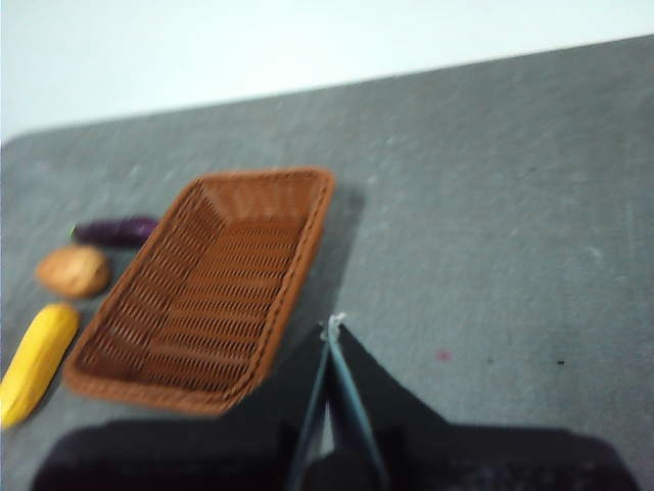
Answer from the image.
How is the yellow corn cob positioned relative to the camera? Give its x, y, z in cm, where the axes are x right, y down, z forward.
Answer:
(-28.6, 8.5, 47.0)
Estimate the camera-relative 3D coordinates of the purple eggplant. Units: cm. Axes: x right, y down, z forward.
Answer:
(-25.8, -1.4, 56.5)
